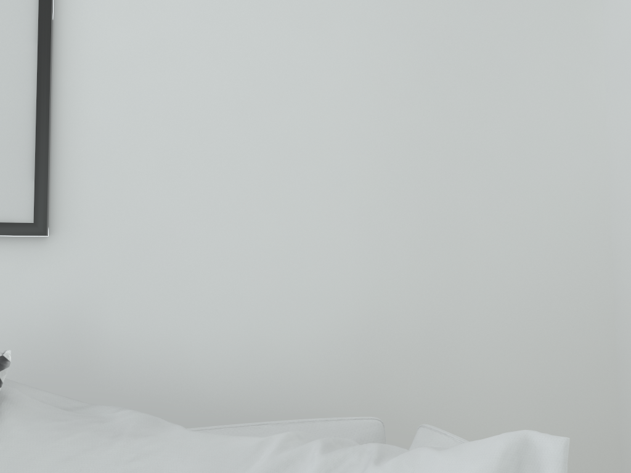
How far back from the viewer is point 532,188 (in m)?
1.17

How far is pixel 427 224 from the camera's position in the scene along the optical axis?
1086mm

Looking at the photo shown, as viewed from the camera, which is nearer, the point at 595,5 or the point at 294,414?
the point at 294,414

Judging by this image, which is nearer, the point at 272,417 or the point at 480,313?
the point at 272,417

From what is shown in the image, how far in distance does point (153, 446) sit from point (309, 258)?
0.54 metres

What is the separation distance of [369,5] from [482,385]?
79 centimetres

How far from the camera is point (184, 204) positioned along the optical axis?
94cm

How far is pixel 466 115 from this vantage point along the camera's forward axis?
113 centimetres

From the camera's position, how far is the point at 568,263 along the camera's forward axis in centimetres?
119

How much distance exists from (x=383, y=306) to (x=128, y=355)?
1.53 feet

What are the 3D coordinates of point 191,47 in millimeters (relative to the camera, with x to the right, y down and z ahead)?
(-218, -334, 964)

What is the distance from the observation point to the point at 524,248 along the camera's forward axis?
1.15 metres

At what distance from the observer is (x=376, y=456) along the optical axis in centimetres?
47

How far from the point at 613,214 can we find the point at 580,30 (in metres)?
0.42

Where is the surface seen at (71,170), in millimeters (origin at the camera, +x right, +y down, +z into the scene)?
(-398, -107, 891)

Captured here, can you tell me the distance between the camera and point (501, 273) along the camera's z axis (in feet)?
3.71

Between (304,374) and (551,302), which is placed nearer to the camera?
(304,374)

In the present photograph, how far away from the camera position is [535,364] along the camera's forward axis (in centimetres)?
114

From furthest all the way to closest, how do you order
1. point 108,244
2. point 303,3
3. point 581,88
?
point 581,88 > point 303,3 > point 108,244

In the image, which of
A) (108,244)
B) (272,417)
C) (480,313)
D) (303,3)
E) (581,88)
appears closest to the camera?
(108,244)

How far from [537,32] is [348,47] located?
0.45 meters

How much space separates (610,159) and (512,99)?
0.91 feet

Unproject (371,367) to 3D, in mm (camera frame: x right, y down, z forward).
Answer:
(105, 248, 1030)
